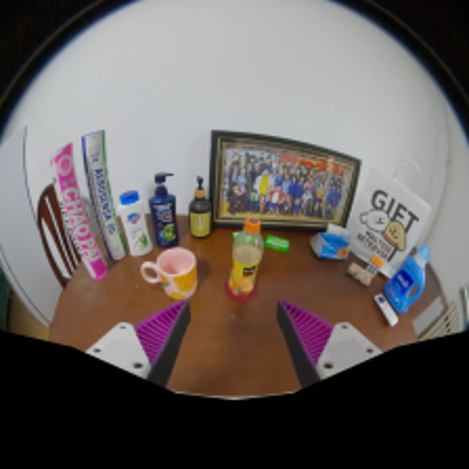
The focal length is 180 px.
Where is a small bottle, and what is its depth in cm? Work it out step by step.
Position in the image: (248, 246)
Edge pixels: (233, 257), (258, 261)
Size in the image = √((258 - 233)² + (261 - 257)²) = 25 px
Real size ≈ 5.3 cm
Depth = focal length × real size / size in the image = 180 × 5.3 / 25 = 38.2 cm
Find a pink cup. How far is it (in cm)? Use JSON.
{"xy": [176, 266], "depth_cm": 46.6}
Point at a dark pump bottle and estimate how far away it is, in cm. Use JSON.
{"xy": [164, 204], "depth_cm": 48.0}
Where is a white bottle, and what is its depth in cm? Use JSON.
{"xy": [130, 208], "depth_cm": 43.2}
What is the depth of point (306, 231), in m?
0.749
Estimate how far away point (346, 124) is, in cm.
54.3
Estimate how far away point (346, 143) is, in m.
0.595
